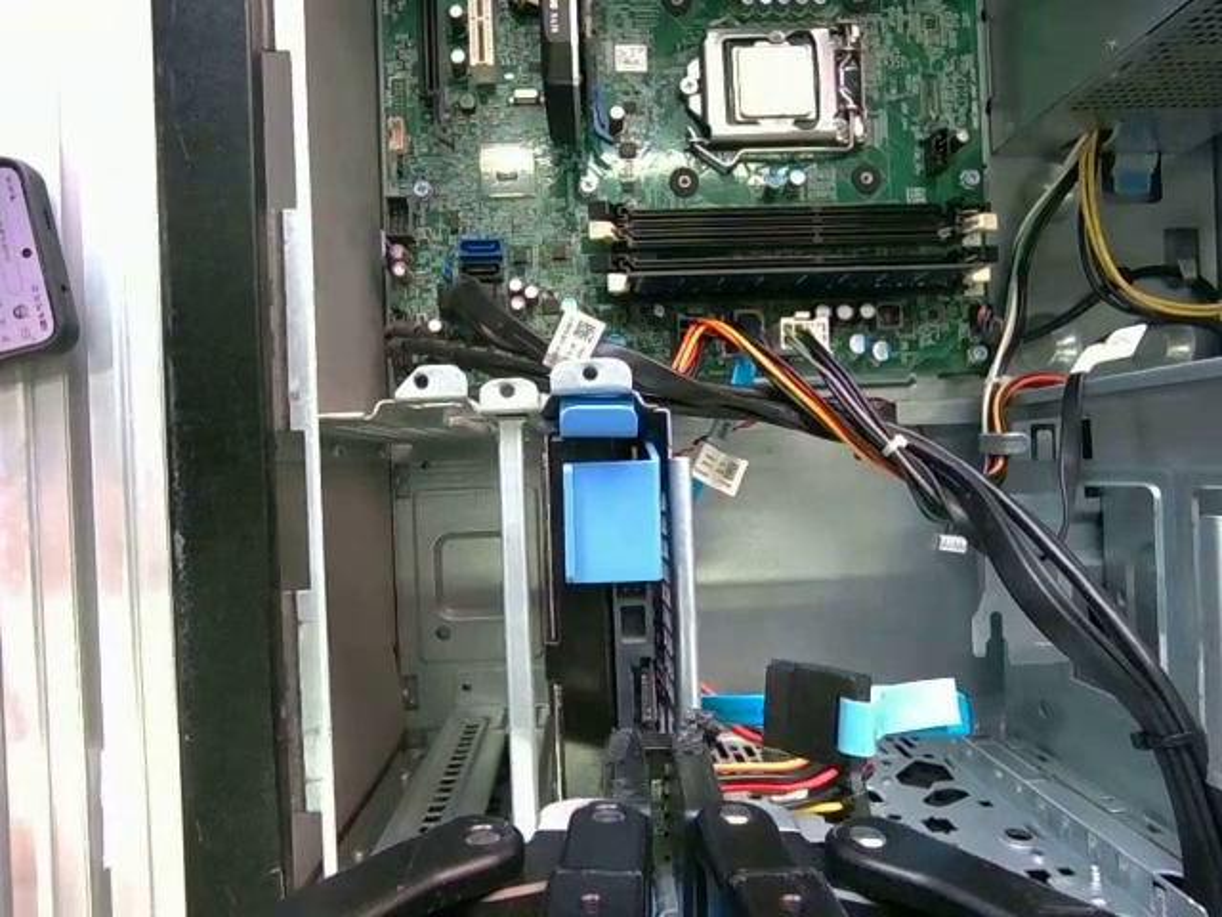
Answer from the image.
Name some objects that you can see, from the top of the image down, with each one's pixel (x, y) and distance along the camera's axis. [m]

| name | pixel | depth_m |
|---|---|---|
| black RAM slot | [430, 35] | 0.297 |
| green motherboard | [472, 151] | 0.302 |
| yellow cable | [1091, 180] | 0.292 |
| black RAM slot | [934, 226] | 0.301 |
| black RAM slot | [785, 276] | 0.280 |
| black cable bundle | [1032, 562] | 0.213 |
| black connector with blue tab | [835, 717] | 0.112 |

